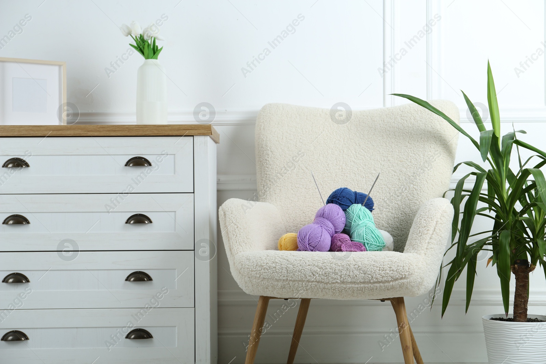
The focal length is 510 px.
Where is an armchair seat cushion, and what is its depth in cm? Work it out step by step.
Position in the image: (330, 273)
Edge pixels: (240, 272), (421, 276)
Size in the image = √((421 − 240)² + (276 − 272)²) = 181 px
True size ≈ 50.5 cm
Depth = focal length × true size / size in the image = 510 × 50.5 / 181 = 142.3 cm
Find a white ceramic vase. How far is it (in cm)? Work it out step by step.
Position in the image: (151, 93)
Edge pixels: (151, 59), (152, 123)
Size in the image = √((152 − 151)² + (123 − 59)²) = 64 px
True size ≈ 24.5 cm
Depth = focal length × true size / size in the image = 510 × 24.5 / 64 = 195.2 cm
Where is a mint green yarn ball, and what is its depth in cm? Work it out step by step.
Position in the image: (363, 228)
Edge pixels: (349, 207), (379, 250)
Size in the image = √((379 − 349)² + (250 − 207)²) = 52 px
True size ≈ 16.5 cm
Depth = focal length × true size / size in the image = 510 × 16.5 / 52 = 161.8 cm
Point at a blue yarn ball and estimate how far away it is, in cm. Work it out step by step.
Position in the image: (349, 199)
Edge pixels: (329, 196), (373, 202)
Size in the image = √((373 − 329)² + (202 − 196)²) = 44 px
True size ≈ 14.7 cm
Depth = focal length × true size / size in the image = 510 × 14.7 / 44 = 170.4 cm
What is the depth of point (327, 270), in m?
1.397
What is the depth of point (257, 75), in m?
2.138
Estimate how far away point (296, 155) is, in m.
1.895
